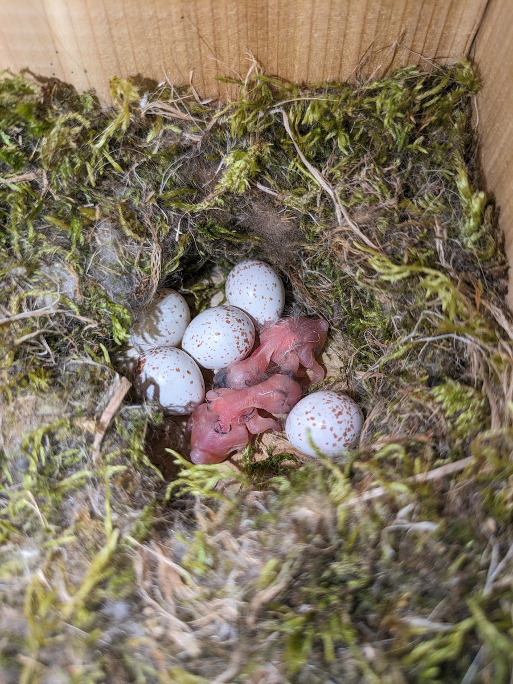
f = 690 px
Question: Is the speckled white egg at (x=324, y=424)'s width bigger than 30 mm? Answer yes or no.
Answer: No

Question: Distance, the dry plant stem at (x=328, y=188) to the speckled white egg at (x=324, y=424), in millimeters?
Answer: Close to 46 mm.

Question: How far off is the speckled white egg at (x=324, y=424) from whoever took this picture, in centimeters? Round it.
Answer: That's 13 cm.

